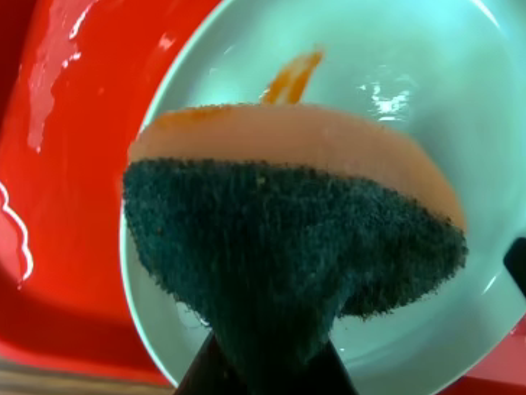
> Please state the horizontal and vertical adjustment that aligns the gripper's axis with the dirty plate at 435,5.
Move 57 mm right and 50 mm up.
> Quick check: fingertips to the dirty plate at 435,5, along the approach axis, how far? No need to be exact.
99 mm ahead.
